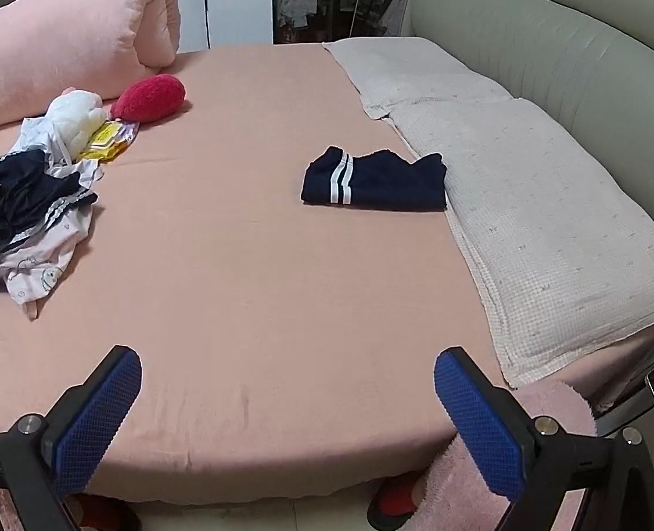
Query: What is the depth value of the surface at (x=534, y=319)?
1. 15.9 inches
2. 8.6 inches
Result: 1.
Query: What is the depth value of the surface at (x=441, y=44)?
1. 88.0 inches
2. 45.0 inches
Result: 2.
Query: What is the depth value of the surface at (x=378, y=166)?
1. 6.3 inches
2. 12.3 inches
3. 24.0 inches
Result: 3.
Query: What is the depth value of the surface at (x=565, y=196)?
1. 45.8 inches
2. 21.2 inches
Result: 2.
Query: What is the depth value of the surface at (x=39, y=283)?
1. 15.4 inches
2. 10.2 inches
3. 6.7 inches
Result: 1.
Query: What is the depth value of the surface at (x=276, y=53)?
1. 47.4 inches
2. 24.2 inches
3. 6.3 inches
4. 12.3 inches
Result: 1.
